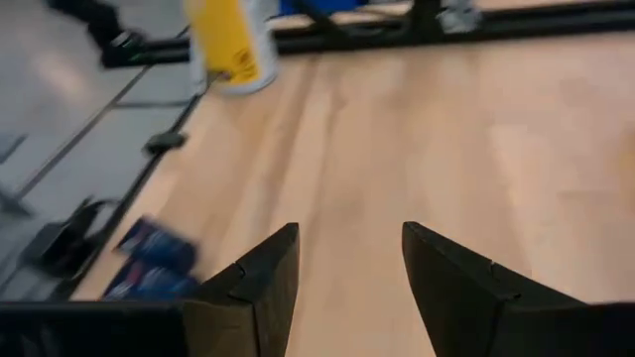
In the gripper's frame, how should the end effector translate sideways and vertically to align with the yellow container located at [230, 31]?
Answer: Left 13.3cm, up 9.3cm
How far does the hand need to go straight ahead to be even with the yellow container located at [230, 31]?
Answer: ~38.6cm
